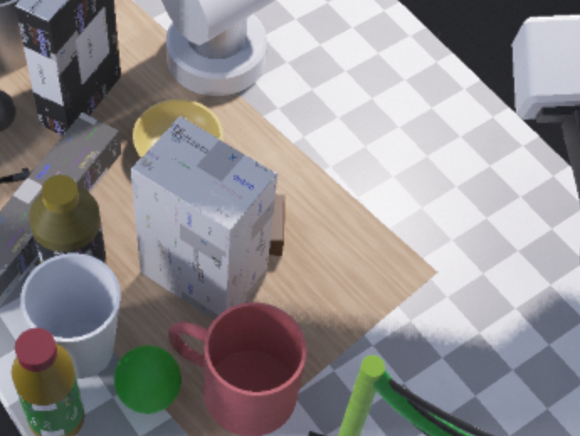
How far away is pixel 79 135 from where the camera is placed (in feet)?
3.26

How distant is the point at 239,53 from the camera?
41.94 inches

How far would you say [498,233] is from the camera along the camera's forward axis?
1016mm

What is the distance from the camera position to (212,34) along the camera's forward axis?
99.5 centimetres

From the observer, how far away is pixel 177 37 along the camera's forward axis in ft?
3.51

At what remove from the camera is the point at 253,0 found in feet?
3.29

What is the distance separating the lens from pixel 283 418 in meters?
0.88
